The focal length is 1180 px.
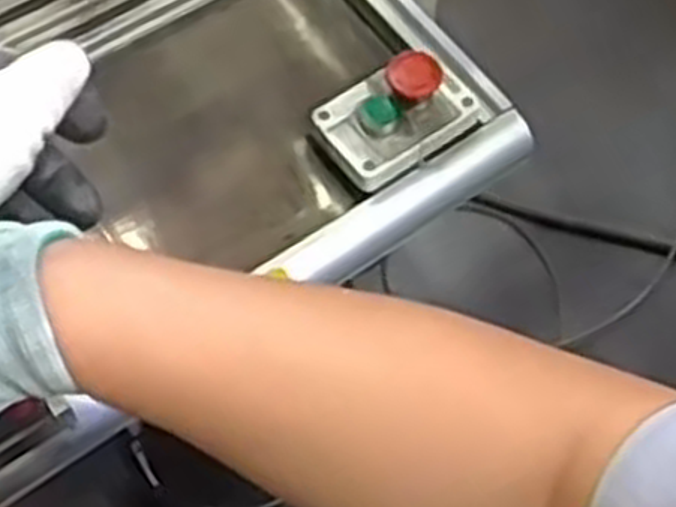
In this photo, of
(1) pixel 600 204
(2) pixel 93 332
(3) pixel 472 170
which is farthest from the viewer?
(1) pixel 600 204

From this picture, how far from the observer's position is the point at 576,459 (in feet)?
1.350

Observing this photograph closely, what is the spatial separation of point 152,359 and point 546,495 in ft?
0.473

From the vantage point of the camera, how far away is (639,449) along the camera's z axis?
395 mm

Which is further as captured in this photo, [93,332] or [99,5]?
[99,5]

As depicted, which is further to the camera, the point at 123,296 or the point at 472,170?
the point at 472,170

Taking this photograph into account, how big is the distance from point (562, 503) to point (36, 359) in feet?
0.609

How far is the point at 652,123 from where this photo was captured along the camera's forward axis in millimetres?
1869

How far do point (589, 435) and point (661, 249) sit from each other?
151.2 cm

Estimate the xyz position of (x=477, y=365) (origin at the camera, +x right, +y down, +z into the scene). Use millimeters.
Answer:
(49, 39, 413)

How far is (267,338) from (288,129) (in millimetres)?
478

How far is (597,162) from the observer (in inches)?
75.71

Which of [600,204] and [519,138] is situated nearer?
[519,138]

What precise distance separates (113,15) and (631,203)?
3.985 feet

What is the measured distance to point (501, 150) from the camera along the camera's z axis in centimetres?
85.6

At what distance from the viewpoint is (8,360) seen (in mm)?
394

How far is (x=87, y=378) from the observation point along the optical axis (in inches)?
15.75

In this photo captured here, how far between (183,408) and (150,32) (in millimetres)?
577

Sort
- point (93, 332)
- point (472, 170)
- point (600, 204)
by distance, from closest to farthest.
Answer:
point (93, 332), point (472, 170), point (600, 204)

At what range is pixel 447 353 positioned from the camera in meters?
0.412

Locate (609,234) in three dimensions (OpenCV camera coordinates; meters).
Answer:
(0.438, -0.030, 1.879)

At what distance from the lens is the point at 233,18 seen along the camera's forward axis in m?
0.930

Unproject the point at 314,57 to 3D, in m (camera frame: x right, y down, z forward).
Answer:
(-0.017, -0.145, 0.875)
